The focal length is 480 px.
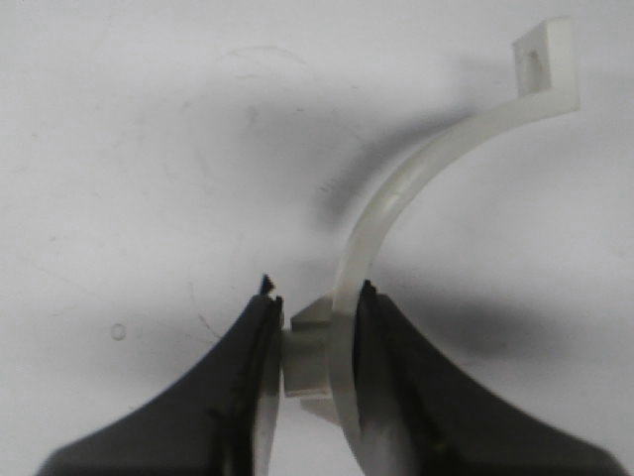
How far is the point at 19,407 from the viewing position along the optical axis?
169 millimetres

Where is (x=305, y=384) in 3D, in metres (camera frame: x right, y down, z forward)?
(-0.003, 0.043, 0.124)

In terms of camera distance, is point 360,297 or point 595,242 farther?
point 595,242

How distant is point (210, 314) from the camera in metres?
0.167

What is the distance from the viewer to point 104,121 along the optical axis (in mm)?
160

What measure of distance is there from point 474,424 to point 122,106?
0.141 meters

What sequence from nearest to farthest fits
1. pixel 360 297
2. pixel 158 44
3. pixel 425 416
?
pixel 425 416
pixel 360 297
pixel 158 44

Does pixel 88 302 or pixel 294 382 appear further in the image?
pixel 88 302

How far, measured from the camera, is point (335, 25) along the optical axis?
159 mm

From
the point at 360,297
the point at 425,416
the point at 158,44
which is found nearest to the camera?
the point at 425,416

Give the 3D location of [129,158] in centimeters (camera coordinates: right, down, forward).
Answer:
(-6.2, -1.9, 16.1)

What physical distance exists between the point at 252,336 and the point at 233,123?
0.085 metres

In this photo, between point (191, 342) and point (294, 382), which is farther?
point (191, 342)

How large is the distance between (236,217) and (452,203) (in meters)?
0.073

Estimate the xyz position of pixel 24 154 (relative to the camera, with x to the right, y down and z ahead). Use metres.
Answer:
(-0.096, -0.020, 0.161)

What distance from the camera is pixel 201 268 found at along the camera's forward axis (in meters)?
0.165

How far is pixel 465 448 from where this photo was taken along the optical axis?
6.1 cm

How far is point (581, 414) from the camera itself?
174 millimetres

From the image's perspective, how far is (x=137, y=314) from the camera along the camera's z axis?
0.167 meters

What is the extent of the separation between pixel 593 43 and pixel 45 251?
0.639 feet

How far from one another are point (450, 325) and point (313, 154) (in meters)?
0.076

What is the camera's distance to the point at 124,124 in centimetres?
16.0
